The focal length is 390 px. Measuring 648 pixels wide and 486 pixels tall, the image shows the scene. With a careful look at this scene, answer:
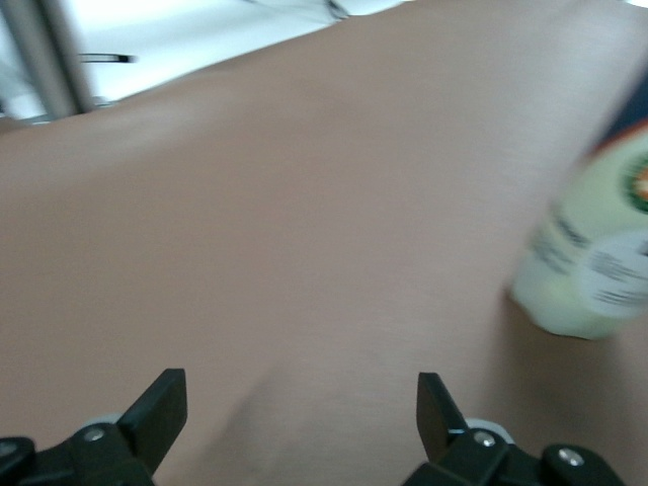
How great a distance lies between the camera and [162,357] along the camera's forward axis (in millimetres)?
215

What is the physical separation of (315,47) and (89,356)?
20.15 inches

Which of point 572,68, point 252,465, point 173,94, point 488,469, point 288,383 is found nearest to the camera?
point 488,469

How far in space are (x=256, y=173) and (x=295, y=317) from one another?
0.495ft

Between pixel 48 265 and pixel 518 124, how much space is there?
19.03 inches

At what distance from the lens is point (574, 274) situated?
0.223m

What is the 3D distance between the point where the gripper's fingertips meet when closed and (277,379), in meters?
0.053

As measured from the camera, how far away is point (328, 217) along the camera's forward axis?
1.018 ft

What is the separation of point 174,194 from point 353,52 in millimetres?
386

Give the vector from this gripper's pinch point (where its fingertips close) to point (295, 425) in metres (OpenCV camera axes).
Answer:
(-0.006, 0.028, 0.033)

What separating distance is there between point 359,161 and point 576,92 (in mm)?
391

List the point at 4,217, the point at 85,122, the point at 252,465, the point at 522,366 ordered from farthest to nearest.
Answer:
the point at 85,122, the point at 4,217, the point at 522,366, the point at 252,465

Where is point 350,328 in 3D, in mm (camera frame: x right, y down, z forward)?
(15, 50, 241)

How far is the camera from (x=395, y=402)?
0.692 feet

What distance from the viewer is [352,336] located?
237 millimetres

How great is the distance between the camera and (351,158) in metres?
0.372

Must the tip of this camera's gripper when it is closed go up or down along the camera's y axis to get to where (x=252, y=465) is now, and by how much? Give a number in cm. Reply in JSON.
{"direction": "down", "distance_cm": 4.0}

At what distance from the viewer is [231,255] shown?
10.69 inches

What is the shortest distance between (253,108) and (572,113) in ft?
1.313

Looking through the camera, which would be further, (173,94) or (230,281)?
(173,94)

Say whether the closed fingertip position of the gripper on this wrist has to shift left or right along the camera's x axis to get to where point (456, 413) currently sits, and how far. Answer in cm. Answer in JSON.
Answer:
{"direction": "right", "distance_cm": 5.0}

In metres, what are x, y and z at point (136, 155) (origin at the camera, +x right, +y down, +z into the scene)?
(-0.167, -0.080, 0.341)

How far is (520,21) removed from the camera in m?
0.776

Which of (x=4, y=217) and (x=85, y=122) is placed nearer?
(x=4, y=217)

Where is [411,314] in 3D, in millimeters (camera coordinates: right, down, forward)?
(54, 43, 253)

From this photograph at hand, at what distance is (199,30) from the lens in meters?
0.571

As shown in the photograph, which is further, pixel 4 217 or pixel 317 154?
pixel 317 154
